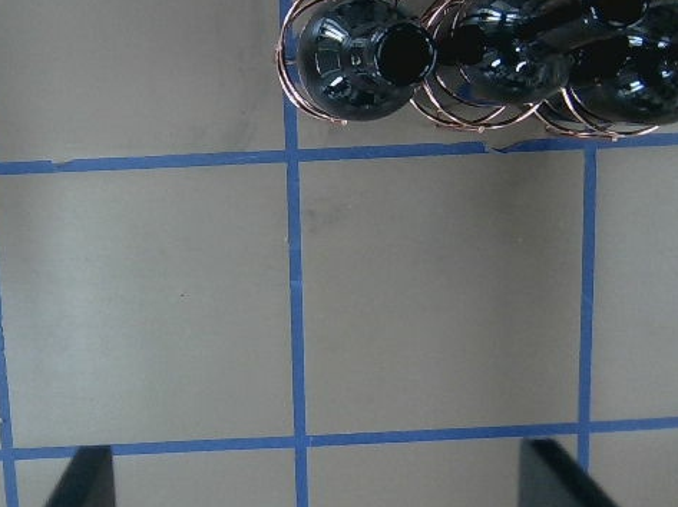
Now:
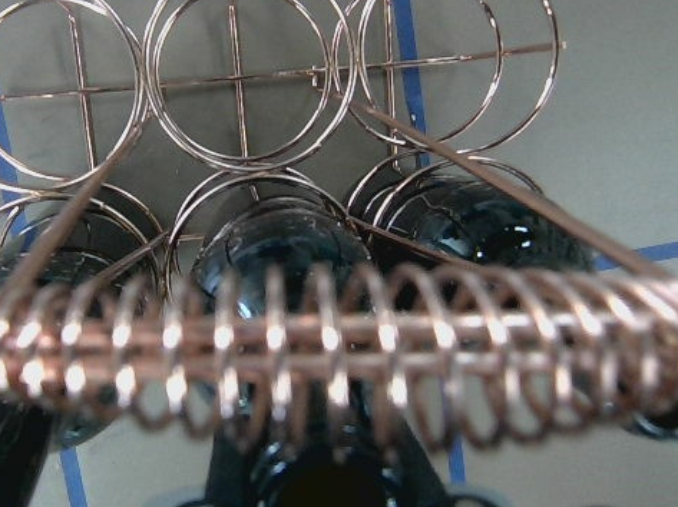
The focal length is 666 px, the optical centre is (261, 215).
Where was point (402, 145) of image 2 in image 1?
hidden
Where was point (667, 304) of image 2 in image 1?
out of view
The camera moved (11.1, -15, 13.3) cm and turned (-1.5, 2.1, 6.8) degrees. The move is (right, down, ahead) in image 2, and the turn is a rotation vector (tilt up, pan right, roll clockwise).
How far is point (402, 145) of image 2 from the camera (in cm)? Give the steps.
Same point in image 1: hidden, so can't triangulate
Depth ≈ 37.6 cm
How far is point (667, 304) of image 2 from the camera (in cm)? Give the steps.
Same point in image 1: out of view, so can't triangulate
Depth ≈ 16.4 cm
